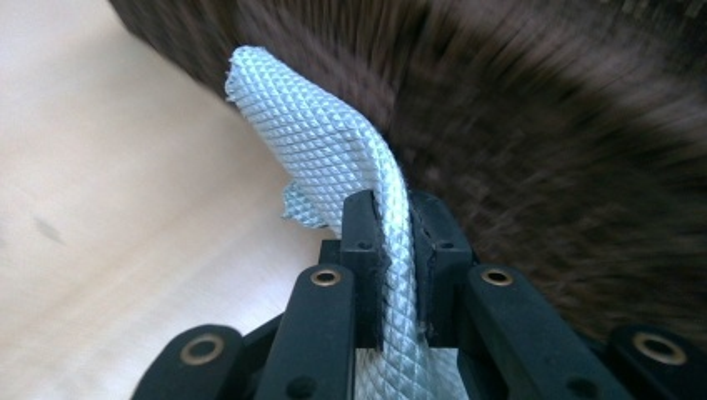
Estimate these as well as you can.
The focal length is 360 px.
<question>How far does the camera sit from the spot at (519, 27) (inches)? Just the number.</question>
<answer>3.2</answer>
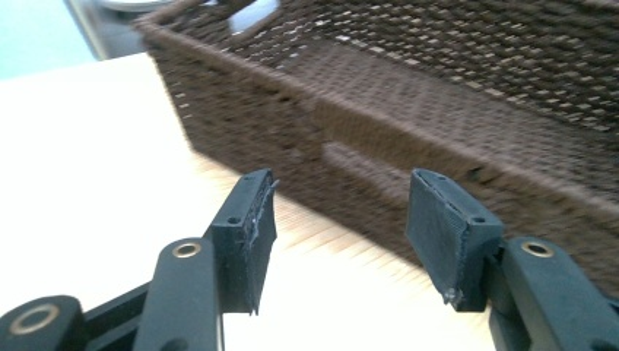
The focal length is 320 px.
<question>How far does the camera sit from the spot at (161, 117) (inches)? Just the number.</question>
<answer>13.0</answer>
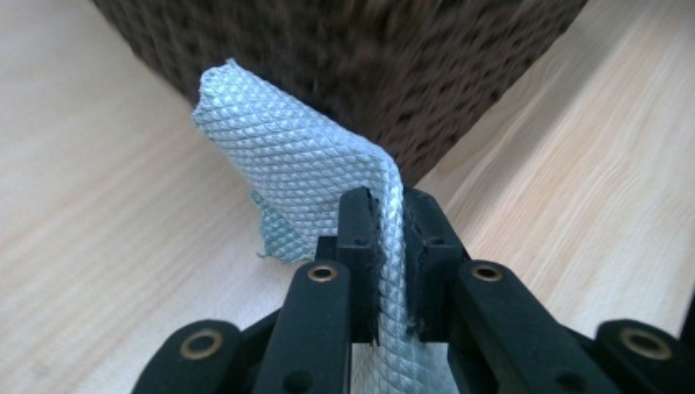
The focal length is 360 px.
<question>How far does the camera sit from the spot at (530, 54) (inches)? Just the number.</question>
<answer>8.5</answer>
